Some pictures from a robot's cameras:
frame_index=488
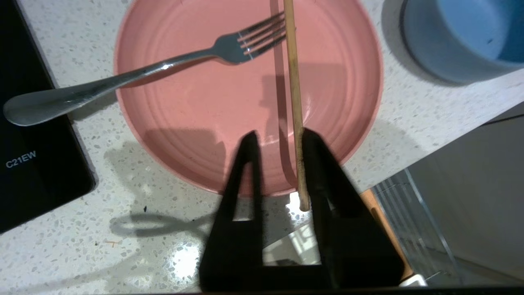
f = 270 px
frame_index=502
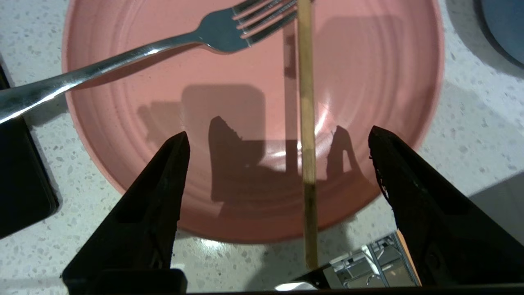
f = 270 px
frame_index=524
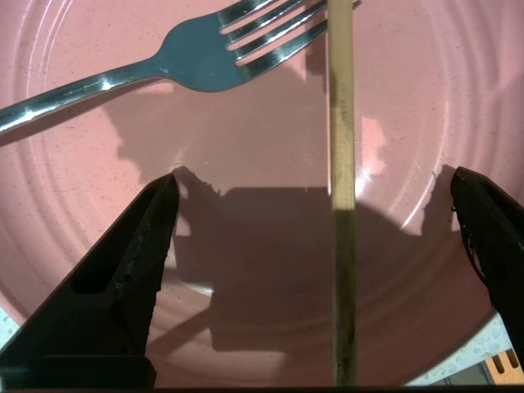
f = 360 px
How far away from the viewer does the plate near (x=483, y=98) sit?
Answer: Depth: 12.4 centimeters.
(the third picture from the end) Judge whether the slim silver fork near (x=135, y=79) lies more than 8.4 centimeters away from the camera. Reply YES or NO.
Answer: YES.
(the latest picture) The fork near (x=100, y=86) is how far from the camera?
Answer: Its depth is about 13.1 centimeters.
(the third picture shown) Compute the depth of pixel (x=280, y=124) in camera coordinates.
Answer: Around 14.1 centimeters.
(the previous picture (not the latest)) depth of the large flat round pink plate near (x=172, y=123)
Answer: It's roughly 16.9 centimeters from the lens.
